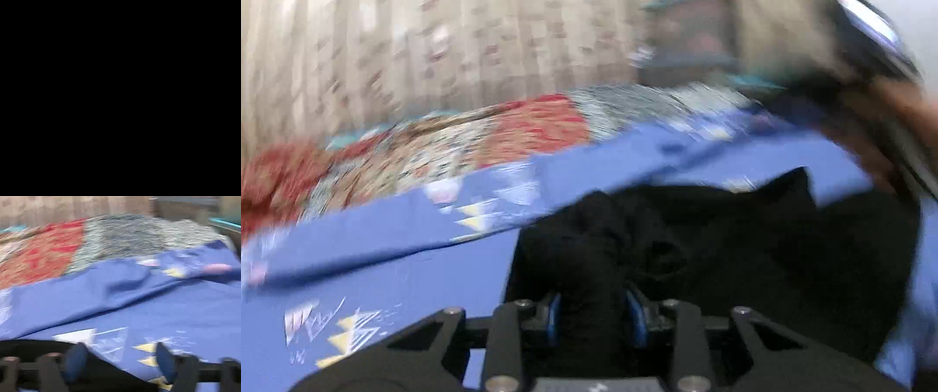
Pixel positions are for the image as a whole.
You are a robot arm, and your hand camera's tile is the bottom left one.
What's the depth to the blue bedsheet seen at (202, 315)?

Approx. 16.6 inches.

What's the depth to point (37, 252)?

Approx. 26.8 inches.

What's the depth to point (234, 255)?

Approx. 23.4 inches.

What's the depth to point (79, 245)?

Approx. 29.1 inches.

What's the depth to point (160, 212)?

Approx. 48.0 inches.

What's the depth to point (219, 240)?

Approx. 25.1 inches.

